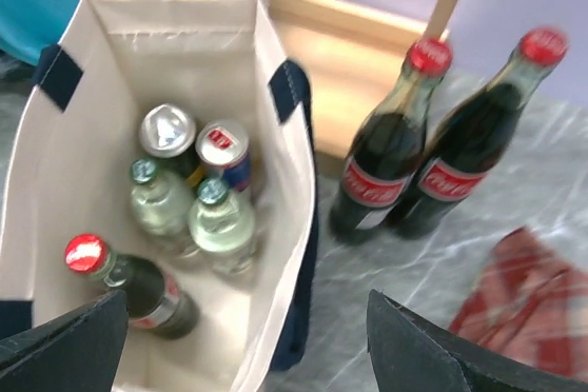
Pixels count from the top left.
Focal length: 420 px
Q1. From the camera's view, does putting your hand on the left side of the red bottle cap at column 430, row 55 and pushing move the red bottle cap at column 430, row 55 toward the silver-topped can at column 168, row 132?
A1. No

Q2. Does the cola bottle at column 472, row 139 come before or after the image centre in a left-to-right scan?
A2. After

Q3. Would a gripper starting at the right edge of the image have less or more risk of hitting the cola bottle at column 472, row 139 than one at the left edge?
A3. More

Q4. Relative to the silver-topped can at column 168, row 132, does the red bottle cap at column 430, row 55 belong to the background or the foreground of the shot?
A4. The foreground

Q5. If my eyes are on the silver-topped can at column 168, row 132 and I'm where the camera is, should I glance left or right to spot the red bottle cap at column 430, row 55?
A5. Right

